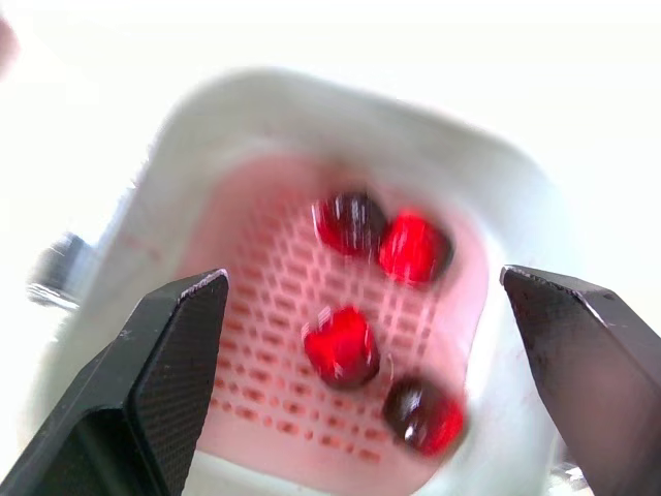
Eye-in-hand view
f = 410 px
[request] For this photo, is the point at (x=528, y=277) or the point at (x=145, y=349) closer to the camera?
[reply] point at (x=145, y=349)
[request] For this image, determine the depth of the point at (x=485, y=432). (Unit: centimetres) Number only.
[reply] 15.7
[request] Less than 10 cm from the camera: is that where the point at (x=431, y=307) is? Answer yes or no.
[reply] no
[request] I'm wondering how far the point at (x=309, y=401) is from the point at (x=145, y=349). (Unit: centimetres) Number only.
[reply] 11.9
